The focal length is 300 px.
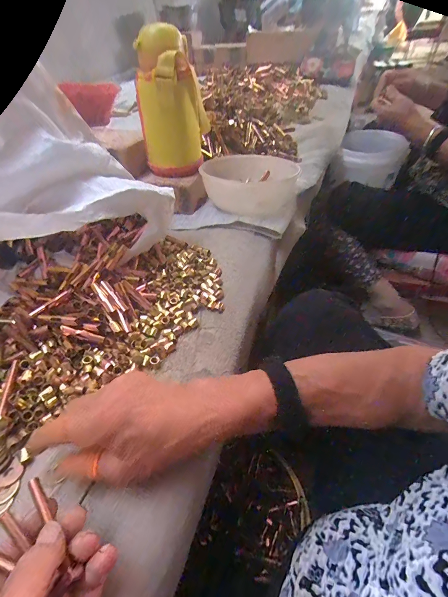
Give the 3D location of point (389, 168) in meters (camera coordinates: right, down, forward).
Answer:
(0.410, -0.321, 0.731)

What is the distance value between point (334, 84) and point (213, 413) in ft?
2.994

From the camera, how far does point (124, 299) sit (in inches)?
13.51

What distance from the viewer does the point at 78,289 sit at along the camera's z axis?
345 millimetres

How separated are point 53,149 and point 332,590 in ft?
1.670

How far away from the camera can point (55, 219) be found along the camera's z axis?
0.998 feet

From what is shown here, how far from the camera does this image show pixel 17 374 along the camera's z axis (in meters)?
0.285

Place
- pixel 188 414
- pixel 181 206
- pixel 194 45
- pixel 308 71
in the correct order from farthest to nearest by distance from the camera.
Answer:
1. pixel 194 45
2. pixel 308 71
3. pixel 181 206
4. pixel 188 414

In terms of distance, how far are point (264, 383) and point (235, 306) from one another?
0.410 ft

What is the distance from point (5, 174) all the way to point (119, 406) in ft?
1.027

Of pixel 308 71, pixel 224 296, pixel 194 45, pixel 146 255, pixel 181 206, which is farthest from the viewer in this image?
pixel 194 45

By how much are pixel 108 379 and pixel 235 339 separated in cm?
13.6

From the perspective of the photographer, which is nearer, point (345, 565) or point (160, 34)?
point (345, 565)

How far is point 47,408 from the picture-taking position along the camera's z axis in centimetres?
27.1

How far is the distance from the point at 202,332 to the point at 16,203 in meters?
0.275

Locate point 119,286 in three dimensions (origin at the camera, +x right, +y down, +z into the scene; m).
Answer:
(-0.120, -0.013, 0.341)

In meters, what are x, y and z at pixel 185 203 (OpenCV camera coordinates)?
(-0.062, -0.152, 0.475)

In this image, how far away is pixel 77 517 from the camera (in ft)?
0.627

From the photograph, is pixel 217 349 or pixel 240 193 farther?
pixel 240 193

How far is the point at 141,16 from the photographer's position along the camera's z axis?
101.9cm

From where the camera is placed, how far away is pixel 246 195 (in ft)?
1.457

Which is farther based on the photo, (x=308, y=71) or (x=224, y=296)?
(x=308, y=71)

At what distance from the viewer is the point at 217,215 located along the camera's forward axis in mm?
461
